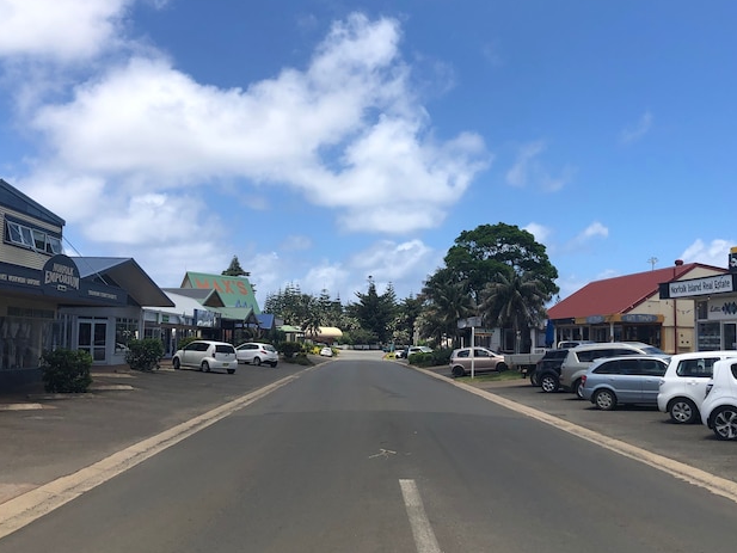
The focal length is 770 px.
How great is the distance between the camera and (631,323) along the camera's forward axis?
44861 millimetres

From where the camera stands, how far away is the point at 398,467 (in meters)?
11.1

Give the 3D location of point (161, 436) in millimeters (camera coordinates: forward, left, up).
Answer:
(15161, 4017, -3120)

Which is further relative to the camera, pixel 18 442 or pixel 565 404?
pixel 565 404

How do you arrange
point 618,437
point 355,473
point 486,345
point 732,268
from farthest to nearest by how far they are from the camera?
point 486,345 → point 732,268 → point 618,437 → point 355,473

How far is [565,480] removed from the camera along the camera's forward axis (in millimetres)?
10163

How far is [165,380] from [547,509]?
83.1 ft

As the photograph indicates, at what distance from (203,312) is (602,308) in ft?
89.5

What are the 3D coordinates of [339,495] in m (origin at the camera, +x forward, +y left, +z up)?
(9.12, 0.34, -2.59)

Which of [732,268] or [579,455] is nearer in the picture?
[579,455]

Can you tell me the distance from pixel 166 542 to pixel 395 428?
9.31 meters

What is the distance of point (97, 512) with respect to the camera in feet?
27.7

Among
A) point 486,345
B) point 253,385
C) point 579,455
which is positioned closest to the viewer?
point 579,455

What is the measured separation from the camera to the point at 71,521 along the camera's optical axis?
26.5ft

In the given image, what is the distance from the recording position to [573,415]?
2009cm

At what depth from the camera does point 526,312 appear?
1820 inches

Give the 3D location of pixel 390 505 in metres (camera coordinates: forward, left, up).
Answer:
(8.51, -0.24, -2.54)

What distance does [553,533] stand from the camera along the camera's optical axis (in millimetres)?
7369

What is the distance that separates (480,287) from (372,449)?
61885 mm

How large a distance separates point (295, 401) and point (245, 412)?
3439 mm

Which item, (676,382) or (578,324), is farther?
(578,324)

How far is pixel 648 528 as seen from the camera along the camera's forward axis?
7.60 metres

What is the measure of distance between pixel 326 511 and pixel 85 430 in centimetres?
901
